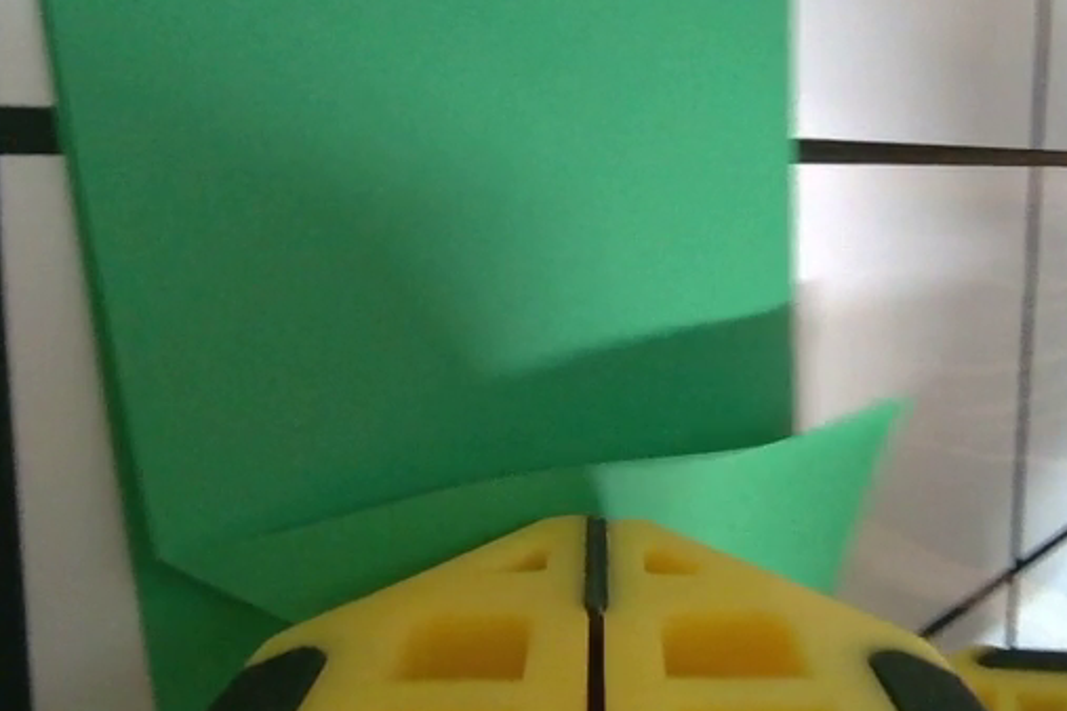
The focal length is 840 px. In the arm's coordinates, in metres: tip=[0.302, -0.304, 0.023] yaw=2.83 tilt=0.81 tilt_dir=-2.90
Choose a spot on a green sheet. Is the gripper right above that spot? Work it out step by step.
Green sheet: at (417, 24)
Going straight down, the gripper lands at: (529, 525)
Gap right in the image ≈ -0.016 m
Gap up in the image ≈ 0.059 m
Image right, in the arm's axes = (cos(yaw), sin(yaw)) = (cos(2.83), sin(2.83)) = (-0.952, 0.307)
Image up, in the arm's axes = (-sin(yaw), cos(yaw)) = (-0.307, -0.952)
Move = gap right × image right + gap up × image up = -0.016 × (-0.952, 0.307) + 0.059 × (-0.307, -0.952) = (-0.003, -0.061) m
Goal = tip + move = (0.302, -0.304) + (-0.003, -0.061) = (0.299, -0.365) m
Length of the move = √((-0.003)² + (-0.061)²) = 0.061 m
Lined up (within 0.02 m)? 0.061 ≥ 0.02, so no
